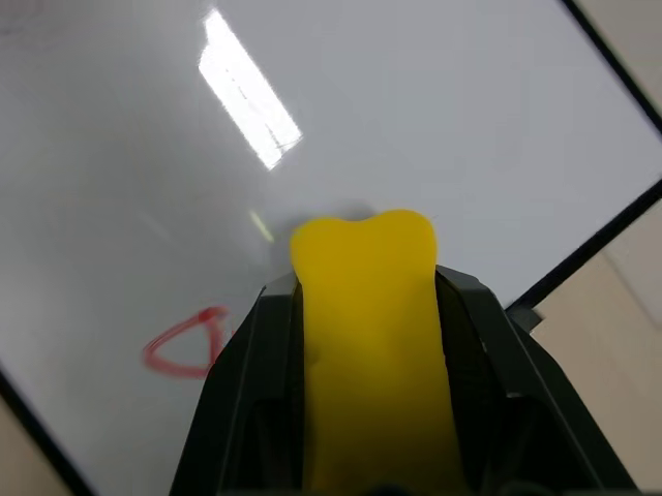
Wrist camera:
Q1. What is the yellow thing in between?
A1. The dark gripper jaws

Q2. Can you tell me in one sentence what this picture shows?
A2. A dark gripper with a yellow object between its jaws is over a glossy white surface with black edges and a red hand-drawn outline on it.

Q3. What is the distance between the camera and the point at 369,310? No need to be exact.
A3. 0.08 meters

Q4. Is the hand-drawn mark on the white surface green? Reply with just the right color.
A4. Red

